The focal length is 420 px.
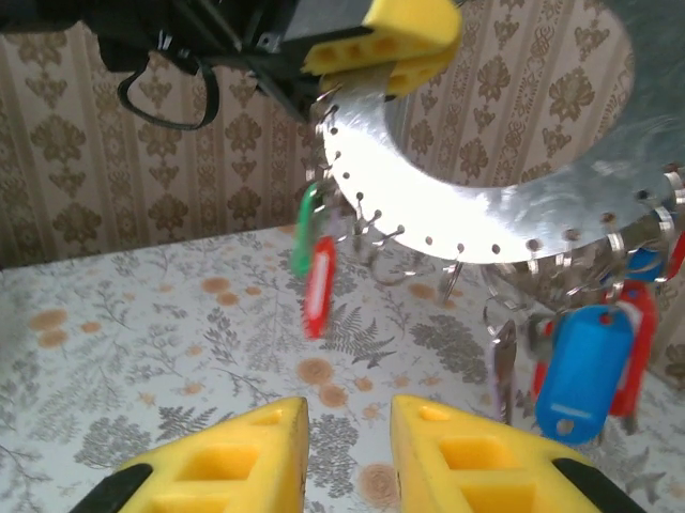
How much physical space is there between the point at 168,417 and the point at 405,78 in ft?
1.226

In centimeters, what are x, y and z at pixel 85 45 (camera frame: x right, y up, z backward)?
(-36.2, 29.3, -57.4)

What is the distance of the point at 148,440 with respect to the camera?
0.376 meters

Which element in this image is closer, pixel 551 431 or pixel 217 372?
pixel 551 431

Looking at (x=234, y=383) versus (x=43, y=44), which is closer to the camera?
(x=234, y=383)

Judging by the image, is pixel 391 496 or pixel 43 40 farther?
pixel 43 40

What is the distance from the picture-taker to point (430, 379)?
0.481 m

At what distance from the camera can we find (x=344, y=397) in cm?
44.5

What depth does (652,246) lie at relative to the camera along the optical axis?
127 millimetres

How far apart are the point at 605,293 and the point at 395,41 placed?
0.118 m

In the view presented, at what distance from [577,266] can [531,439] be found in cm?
8.0

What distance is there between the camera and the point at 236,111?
2.392 ft

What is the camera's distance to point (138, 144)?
2.197 feet

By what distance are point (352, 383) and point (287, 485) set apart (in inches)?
16.38

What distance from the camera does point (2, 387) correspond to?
1.342 feet

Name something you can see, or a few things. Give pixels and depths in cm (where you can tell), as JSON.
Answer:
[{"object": "blue-tagged key", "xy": [583, 374], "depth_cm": 12.4}, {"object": "keyring", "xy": [428, 203]}, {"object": "red-tagged key", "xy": [318, 283], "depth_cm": 17.8}]

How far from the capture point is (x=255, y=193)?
2.702 ft

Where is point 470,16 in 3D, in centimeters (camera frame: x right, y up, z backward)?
(21.5, 41.3, -71.3)
